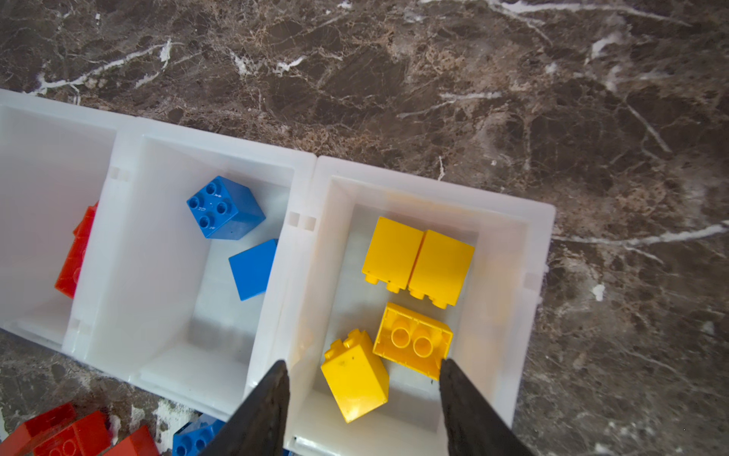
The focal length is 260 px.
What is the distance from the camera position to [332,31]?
0.750 ft

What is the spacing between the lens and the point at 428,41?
21.5 centimetres

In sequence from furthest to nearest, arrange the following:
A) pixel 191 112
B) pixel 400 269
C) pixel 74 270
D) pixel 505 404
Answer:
pixel 191 112
pixel 74 270
pixel 400 269
pixel 505 404

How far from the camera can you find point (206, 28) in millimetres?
249

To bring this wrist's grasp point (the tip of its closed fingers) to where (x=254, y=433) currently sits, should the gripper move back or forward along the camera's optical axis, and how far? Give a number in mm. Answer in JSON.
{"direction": "back", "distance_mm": 27}

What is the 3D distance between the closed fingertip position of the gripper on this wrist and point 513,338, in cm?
7.5

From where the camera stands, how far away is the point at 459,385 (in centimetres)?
7.8

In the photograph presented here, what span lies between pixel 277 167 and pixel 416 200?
3.20 inches

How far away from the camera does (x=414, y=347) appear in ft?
0.576

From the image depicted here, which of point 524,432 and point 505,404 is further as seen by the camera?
point 524,432

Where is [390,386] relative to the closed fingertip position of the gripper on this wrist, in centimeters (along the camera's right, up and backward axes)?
(2.3, -6.4, -10.3)

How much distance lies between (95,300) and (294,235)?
130mm

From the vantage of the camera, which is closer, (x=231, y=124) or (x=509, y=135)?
(x=509, y=135)

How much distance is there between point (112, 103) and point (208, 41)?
11.6 cm

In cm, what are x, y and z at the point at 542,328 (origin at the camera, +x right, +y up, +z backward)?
(13.2, -6.9, -18.8)

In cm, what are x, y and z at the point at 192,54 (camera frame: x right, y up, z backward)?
(-16.5, 15.7, -24.9)

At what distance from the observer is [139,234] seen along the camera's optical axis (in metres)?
0.165

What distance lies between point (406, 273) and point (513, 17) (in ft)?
0.693

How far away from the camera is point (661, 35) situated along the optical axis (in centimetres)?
18.9

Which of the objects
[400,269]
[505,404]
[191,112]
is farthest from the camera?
[191,112]

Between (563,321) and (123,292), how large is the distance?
0.300 m

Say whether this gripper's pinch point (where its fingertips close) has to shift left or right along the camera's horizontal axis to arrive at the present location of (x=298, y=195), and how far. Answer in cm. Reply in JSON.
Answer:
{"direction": "left", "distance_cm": 3.3}

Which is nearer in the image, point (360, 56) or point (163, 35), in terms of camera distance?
point (360, 56)

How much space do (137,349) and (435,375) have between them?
20.8 centimetres

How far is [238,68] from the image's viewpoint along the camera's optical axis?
240mm

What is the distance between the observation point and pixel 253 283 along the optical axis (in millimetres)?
186

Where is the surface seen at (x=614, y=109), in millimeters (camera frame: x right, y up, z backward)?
(188, 82, -190)
